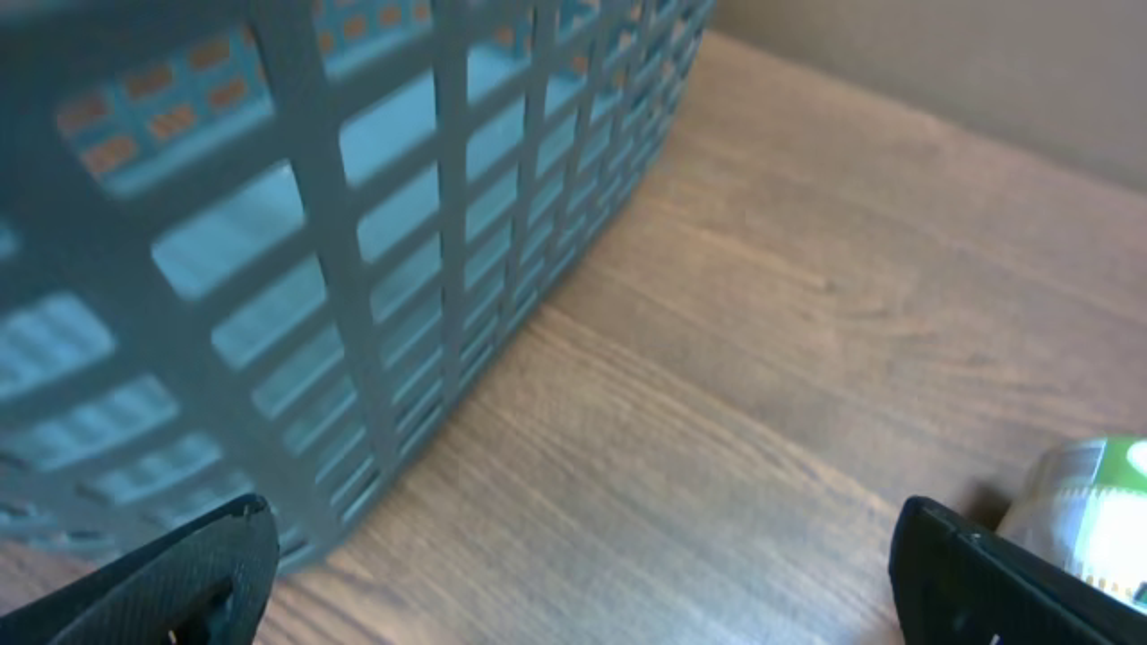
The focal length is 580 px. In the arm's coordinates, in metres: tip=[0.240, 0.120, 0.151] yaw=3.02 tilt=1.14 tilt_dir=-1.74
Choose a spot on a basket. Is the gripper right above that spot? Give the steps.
Basket: pixel (316, 178)
Where the gripper would land: below the picture
Gap right in the picture ≈ -0.048 m
Gap up in the picture ≈ 0.050 m
Picture right, in the arm's axes = (cos(yaw), sin(yaw)) = (cos(3.02), sin(3.02)) = (-0.993, 0.121)
Picture up, in the arm's axes = (-sin(yaw), cos(yaw)) = (-0.121, -0.993)
Move = gap right × picture right + gap up × picture up = -0.048 × (-0.993, 0.121) + 0.050 × (-0.121, -0.993) = (0.042, -0.055) m
New position = tip + move = (0.240, 0.120) + (0.042, -0.055) = (0.282, 0.065) m
Length of the move = √(0.042² + (-0.055)²) = 0.069 m
Lined up (within 0.02 m)? 0.069 ≥ 0.02, so no
